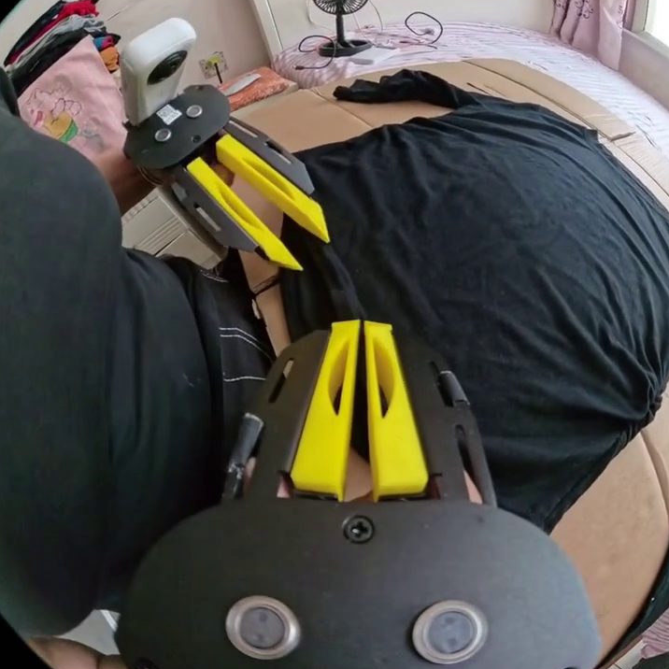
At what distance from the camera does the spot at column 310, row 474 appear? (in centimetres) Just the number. 6.2
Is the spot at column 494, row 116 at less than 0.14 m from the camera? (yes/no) No
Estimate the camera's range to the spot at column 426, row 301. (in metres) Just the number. 0.224
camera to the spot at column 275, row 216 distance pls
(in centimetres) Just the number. 32.8
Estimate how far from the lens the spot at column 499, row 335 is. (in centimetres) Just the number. 19.7
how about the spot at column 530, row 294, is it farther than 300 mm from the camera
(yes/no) No
